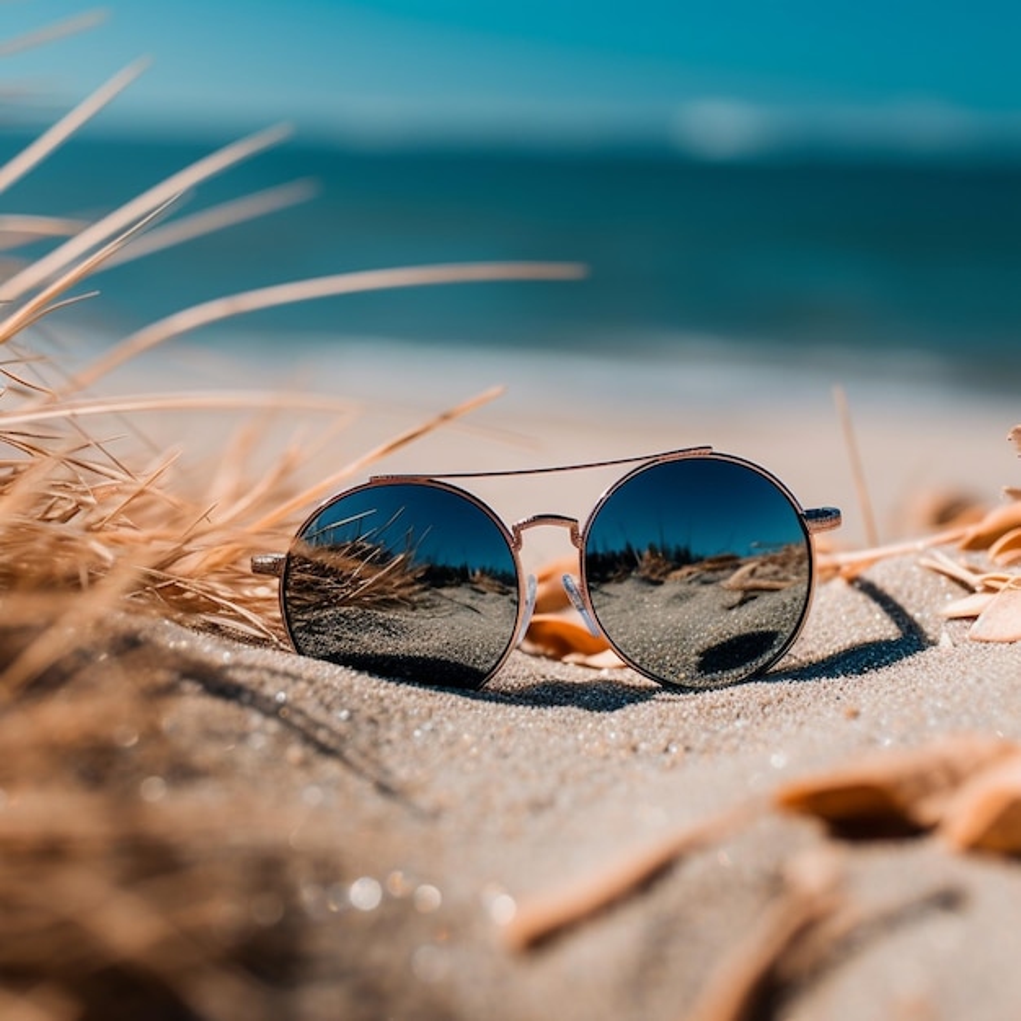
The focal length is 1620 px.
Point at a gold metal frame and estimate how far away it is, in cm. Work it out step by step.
Location: (574, 530)
Endpoints: (251, 560), (839, 521)
Size in the image = √((839 - 251)² + (560 - 521)²) = 589 px
Real size ≈ 14.8 cm
Depth = focal length · real size / size in the image = 1620 · 14.8 / 589 = 40.7 cm
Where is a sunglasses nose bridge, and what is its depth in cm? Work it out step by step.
Location: (547, 522)
Endpoints: (511, 529), (579, 525)
Size in the image = √((579 - 511)² + (529 - 525)²) = 68 px
Real size ≈ 1.8 cm
Depth = focal length · real size / size in the image = 1620 · 1.8 / 68 = 42.9 cm
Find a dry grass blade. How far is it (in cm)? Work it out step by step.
Location: (323, 292)
Endpoints: (69, 385), (583, 268)
Size in the image = √((583 - 69)² + (385 - 268)²) = 527 px
Real size ≈ 12.1 cm
Depth = focal length · real size / size in the image = 1620 · 12.1 / 527 = 37.2 cm
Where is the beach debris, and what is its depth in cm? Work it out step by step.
Location: (615, 879)
Endpoints: (504, 938), (762, 804)
Size in the image = √((762 - 504)² + (938 - 804)²) = 291 px
Real size ≈ 4.9 cm
Depth = focal length · real size / size in the image = 1620 · 4.9 / 291 = 27.3 cm
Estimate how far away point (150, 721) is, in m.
0.296
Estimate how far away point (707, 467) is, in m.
0.411
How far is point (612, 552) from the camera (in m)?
0.411
